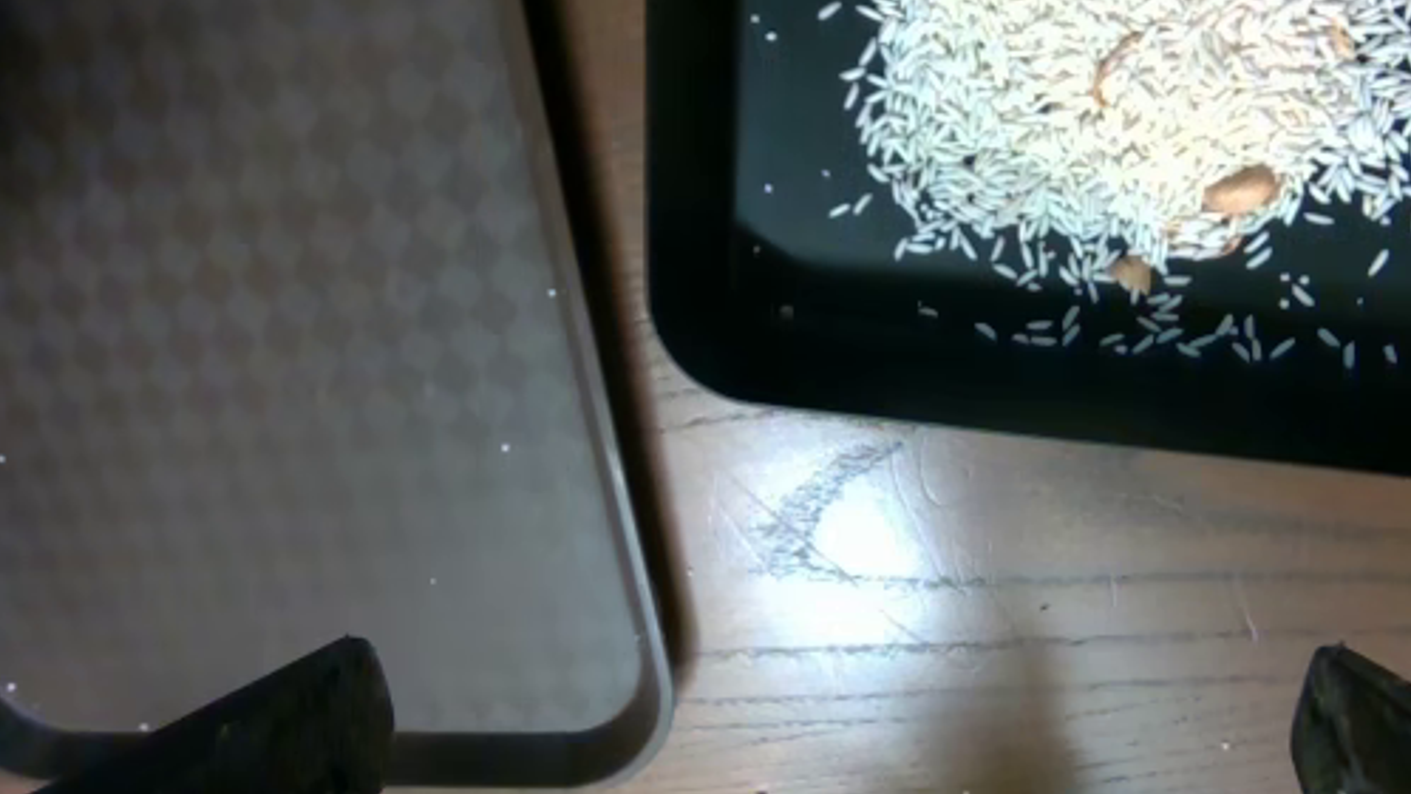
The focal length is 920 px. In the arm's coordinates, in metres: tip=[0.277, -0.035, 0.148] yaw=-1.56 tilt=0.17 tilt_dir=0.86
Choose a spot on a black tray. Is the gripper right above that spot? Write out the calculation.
Black tray: at (786, 296)
Spot straight below the gripper: (911, 332)
Gap right in the image ≈ -0.034 m
Gap up in the image ≈ 0.008 m
Image right, in the arm's axes = (cos(yaw), sin(yaw)) = (cos(-1.56), sin(-1.56)) = (0.011, -1.000)
Image up, in the arm's axes = (-sin(yaw), cos(yaw)) = (1.000, 0.011)
Move = gap right × image right + gap up × image up = -0.034 × (0.011, -1.000) + 0.008 × (1.000, 0.011) = (0.008, 0.034) m
Target = tip + move = (0.277, -0.035) + (0.008, 0.034) = (0.285, -0.001) m
Length of the move = √(0.008² + 0.034²) = 0.035 m
Lined up (within 0.02 m)? 0.035 ≥ 0.02, so no
